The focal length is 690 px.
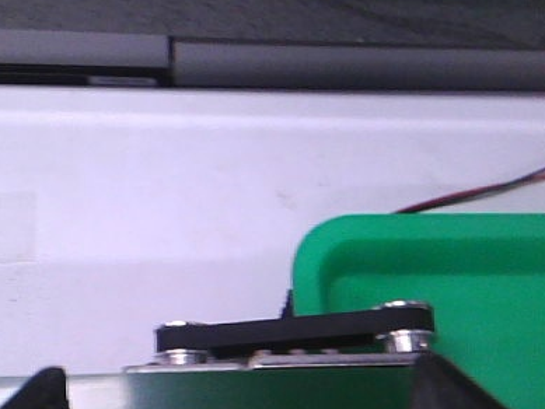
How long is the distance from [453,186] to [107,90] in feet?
0.674

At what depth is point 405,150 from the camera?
407 mm

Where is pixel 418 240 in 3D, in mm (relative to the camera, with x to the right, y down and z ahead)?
(72, 18, 347)

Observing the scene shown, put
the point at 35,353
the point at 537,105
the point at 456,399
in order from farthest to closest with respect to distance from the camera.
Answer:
1. the point at 537,105
2. the point at 35,353
3. the point at 456,399

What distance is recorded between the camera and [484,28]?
14.35 inches

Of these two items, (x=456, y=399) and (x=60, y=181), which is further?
(x=60, y=181)

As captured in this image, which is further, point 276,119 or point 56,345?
point 276,119

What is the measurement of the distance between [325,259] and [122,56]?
162 mm

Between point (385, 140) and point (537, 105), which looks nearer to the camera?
point (385, 140)

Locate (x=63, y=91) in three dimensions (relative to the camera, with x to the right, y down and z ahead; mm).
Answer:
(-119, -64, 392)

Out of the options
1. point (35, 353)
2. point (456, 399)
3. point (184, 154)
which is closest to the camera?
point (456, 399)

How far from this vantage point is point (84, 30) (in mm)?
338

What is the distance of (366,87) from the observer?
0.425 m

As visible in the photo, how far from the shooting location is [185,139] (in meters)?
0.390

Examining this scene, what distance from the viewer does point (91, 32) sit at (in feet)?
1.166

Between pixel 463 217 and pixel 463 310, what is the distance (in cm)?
4.9

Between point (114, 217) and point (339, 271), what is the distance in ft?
0.397

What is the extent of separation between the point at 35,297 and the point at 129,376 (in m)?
0.099

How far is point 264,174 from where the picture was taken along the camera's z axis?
1.267ft

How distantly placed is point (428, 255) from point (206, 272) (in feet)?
0.373

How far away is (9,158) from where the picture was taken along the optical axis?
0.367 m

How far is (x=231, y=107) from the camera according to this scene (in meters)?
0.405

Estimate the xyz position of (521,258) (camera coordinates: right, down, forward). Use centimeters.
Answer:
(13.0, 2.8, 37.0)
